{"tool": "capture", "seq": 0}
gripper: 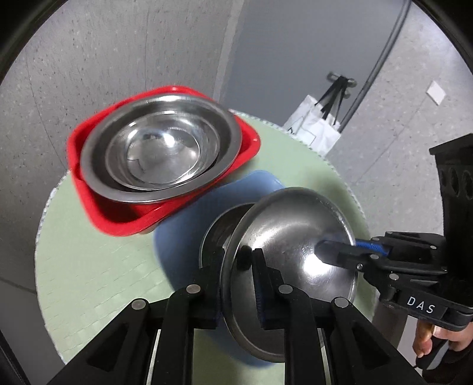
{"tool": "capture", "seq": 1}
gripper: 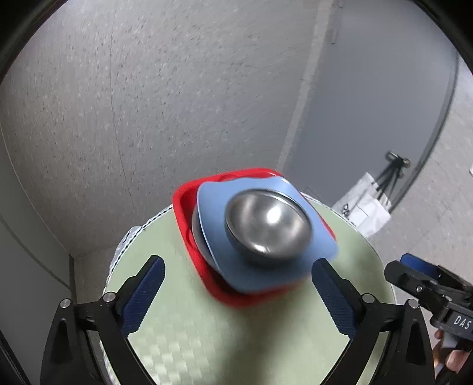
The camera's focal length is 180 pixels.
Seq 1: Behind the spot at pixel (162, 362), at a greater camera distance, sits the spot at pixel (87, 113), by 0.295 m.
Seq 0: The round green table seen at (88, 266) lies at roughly 0.176 m from the camera.
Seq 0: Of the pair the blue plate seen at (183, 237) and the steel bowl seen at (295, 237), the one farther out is the blue plate.
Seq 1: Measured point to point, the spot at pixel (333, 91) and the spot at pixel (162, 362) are 1.240 m apart.
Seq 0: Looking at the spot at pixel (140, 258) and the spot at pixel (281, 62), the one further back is the spot at pixel (281, 62).
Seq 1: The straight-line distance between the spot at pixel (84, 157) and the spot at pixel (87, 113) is 0.187 m.
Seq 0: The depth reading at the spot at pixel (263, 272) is 0.093 m.
